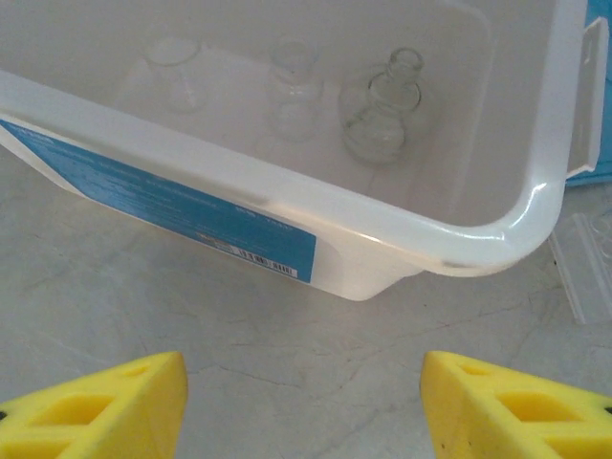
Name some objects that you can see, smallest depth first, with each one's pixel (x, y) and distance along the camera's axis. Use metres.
white plastic bin: [78, 102]; 0.127 m
clear glass bottle: [380, 105]; 0.278 m
clear glass bottle: [295, 93]; 0.311 m
clear glass cup: [172, 52]; 0.366 m

